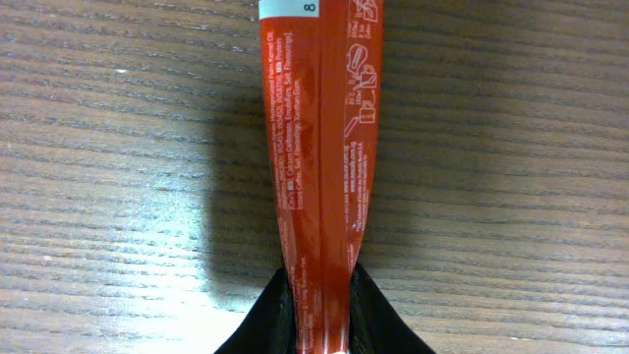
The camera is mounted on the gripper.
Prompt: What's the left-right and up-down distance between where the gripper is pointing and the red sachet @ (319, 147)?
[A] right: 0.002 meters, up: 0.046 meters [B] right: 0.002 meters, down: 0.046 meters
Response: [A]

